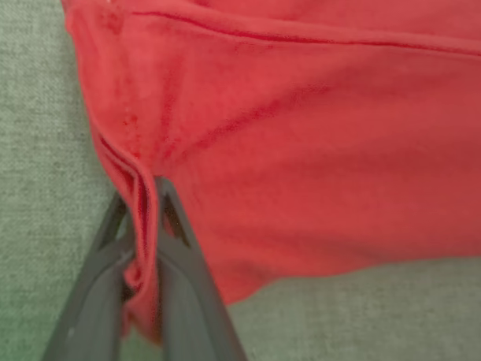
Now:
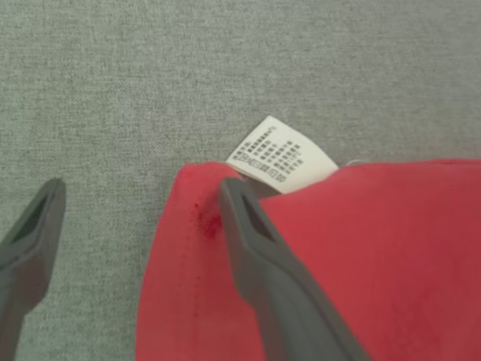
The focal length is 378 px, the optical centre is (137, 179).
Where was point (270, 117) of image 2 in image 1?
out of view
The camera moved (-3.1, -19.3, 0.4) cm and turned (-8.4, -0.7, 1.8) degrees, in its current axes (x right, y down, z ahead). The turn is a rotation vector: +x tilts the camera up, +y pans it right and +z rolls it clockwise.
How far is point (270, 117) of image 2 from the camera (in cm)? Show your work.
Same point in image 1: out of view, so can't triangulate
Depth ≈ 14.2 cm
